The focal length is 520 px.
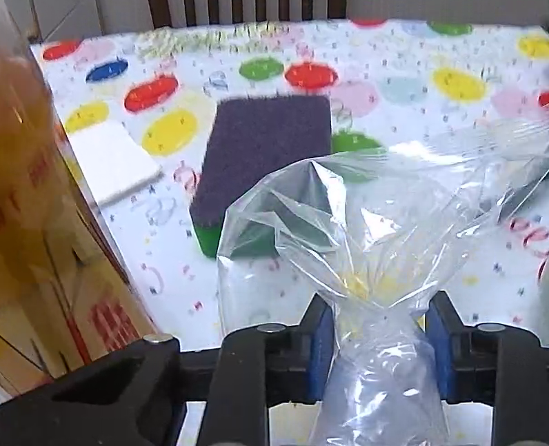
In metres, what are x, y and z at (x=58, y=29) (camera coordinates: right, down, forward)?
(-0.433, -0.354, 0.891)

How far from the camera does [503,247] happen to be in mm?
247

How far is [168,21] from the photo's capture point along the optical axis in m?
1.082

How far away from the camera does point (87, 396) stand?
0.086 m

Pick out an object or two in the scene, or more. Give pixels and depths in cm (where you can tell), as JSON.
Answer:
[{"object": "clear plastic bag", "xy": [386, 196]}, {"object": "balloon-patterned tablecloth", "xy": [455, 78], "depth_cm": 37.4}]

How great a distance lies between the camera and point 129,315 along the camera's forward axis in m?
0.159

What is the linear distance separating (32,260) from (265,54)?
344 mm

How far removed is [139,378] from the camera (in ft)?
0.284

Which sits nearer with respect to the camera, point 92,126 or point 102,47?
point 92,126

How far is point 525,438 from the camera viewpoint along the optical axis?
0.198 feet

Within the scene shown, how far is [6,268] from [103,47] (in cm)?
41.7

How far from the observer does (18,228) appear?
0.363ft

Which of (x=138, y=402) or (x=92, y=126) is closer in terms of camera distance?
(x=138, y=402)

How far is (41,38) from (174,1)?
1.162 ft

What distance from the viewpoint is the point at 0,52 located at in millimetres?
102

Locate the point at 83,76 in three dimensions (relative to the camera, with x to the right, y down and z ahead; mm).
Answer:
(-177, -125, 430)

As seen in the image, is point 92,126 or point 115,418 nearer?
point 115,418

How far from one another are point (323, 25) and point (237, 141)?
0.230 meters
